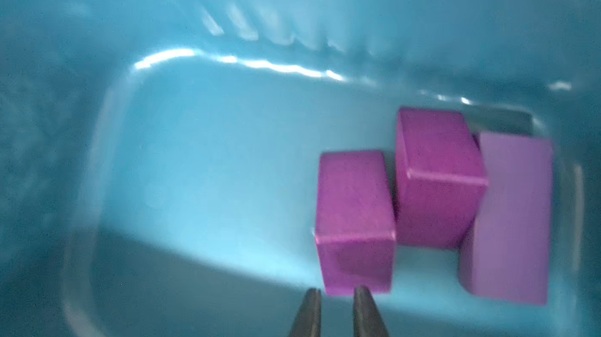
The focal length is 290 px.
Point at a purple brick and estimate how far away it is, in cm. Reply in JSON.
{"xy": [506, 245], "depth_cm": 10.8}
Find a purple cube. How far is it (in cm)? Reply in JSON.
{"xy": [356, 243], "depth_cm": 10.0}
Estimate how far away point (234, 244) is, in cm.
13.0
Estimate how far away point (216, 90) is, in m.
0.14
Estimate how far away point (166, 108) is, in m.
0.14
